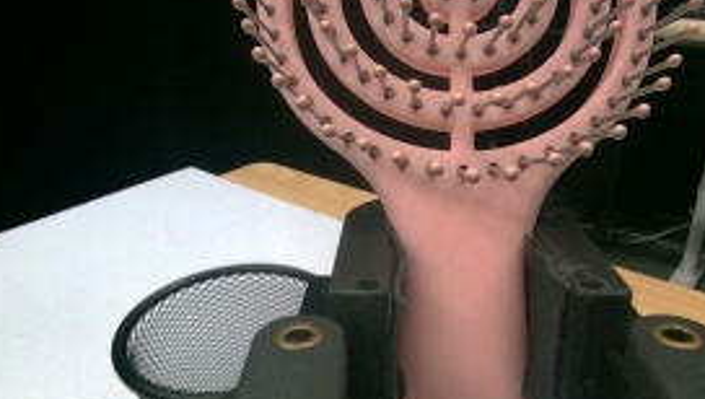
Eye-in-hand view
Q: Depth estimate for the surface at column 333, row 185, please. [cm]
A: 65.0 centimetres.
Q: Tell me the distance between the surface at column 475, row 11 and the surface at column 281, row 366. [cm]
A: 5.8 centimetres.
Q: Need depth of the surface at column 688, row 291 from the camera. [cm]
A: 42.5 centimetres.
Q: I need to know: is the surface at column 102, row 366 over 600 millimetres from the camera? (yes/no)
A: No.
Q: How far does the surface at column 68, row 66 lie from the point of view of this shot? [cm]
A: 109.8 centimetres.
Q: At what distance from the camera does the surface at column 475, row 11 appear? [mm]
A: 84 millimetres.
